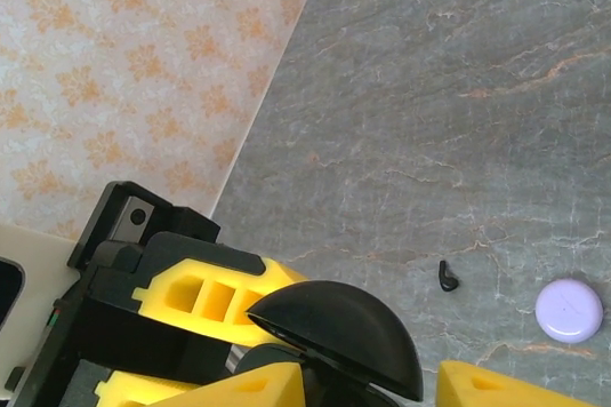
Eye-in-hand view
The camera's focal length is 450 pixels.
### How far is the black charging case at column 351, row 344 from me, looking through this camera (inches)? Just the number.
3.8

